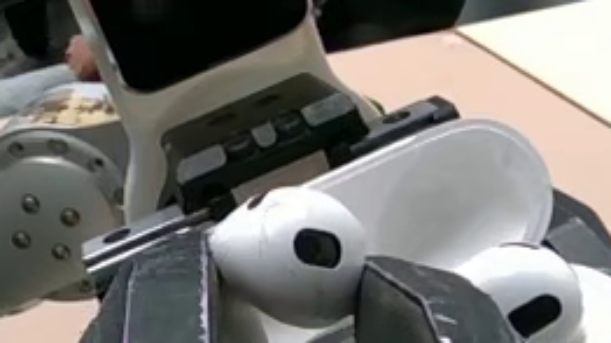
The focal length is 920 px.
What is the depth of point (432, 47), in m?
0.735
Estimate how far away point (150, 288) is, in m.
0.081
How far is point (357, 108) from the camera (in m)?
0.171
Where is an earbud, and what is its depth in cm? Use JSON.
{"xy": [535, 285], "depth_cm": 10.8}
